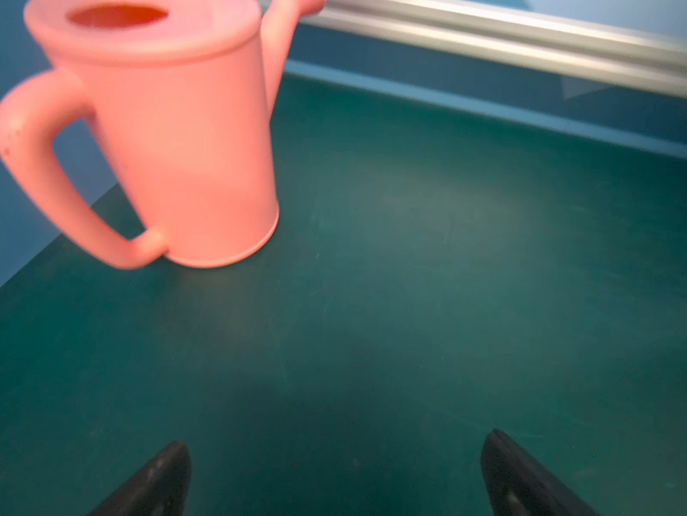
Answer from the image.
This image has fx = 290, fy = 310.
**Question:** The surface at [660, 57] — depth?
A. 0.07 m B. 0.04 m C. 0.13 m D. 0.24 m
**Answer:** D

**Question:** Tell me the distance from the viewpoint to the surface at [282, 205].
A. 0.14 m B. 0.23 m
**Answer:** B

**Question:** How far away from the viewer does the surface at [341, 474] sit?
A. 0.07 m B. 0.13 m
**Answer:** B

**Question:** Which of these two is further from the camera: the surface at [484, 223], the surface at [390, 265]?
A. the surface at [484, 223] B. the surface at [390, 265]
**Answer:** A

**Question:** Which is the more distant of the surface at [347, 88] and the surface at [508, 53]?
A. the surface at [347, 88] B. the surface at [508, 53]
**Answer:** A

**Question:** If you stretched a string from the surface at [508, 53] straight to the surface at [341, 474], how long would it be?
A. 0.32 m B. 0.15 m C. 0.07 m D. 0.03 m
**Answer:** A

